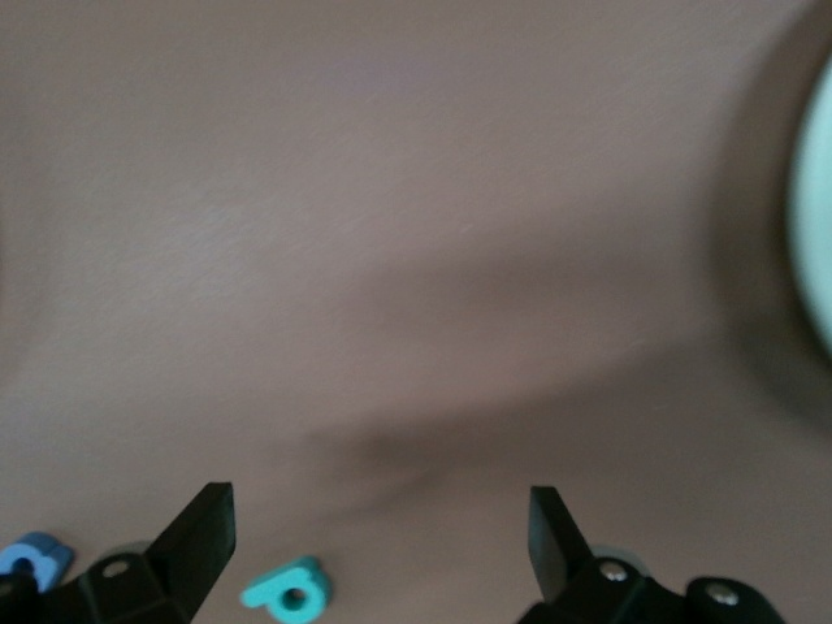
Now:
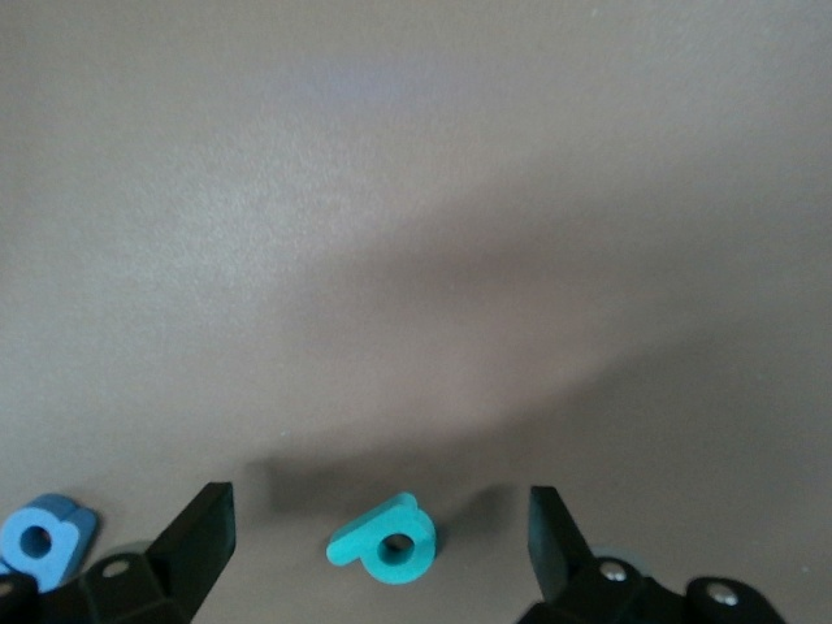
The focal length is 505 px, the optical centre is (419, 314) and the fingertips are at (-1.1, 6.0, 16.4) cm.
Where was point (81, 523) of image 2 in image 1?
[59, 557]
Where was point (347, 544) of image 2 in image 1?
[258, 592]
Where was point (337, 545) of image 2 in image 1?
[249, 592]
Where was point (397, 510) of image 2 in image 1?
[296, 570]
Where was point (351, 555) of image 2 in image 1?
[260, 601]
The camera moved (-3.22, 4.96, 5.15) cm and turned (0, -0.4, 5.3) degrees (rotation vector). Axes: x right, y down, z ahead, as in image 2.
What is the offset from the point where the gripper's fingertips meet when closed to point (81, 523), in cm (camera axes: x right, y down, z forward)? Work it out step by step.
In image 1: (59, 557)
Lens distortion: small
With the camera's turn undone = (59, 557) rotated by (0, 0.4, -5.3) degrees = (88, 588)
Shift in y = 588 − 523 = 65 px
Pixels from centre = 588 − 314 = 274 px
Depth = (focal length × move down − pixels from centre × move ahead) ÷ shift = (505 × 4.96 − 274 × 5.15) ÷ 65 = (2504.8 − 1411.1) ÷ 65 = 1093.7 ÷ 65 = 16.8 cm
Right of the camera ≈ -11.4 cm
Down from the camera ≈ 7.1 cm
Offset = (right, down, depth) − fingertips = (-11.4, 7.1, 16.8) − (-1.1, 6.0, 16.4) = (-10.3, 1.1, 0.4) cm
Is that point where the fingertips would close? no
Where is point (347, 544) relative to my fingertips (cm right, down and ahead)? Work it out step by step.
In image 1: (258, 592)
Lens distortion: small
With the camera's turn undone = (258, 592) rotated by (0, 0.4, -5.3) degrees = (288, 605)
Shift in y = 605 − 544 = 61 px
Pixels from centre = 605 − 314 = 291 px
Depth = (focal length × move down − pixels from centre × move ahead) ÷ shift = (505 × 4.96 − 291 × 5.15) ÷ 61 = (2504.8 − 1498.65) ÷ 61 = 1006.15 ÷ 61 = 16.5 cm
Right of the camera = (x − centre x) × depth ÷ focal length = (347 − 419) × 16.5 ÷ 505 = -2.4 cm
Down from the camera = (y − centre y) × depth ÷ focal length = (544 − 314) × 16.5 ÷ 505 = 7.5 cm
Offset = (right, down, depth) − fingertips = (-2.4, 7.5, 16.5) − (-1.1, 6.0, 16.4) = (-1.3, 1.5, 0.1) cm
Is that point where the fingertips would close? maybe
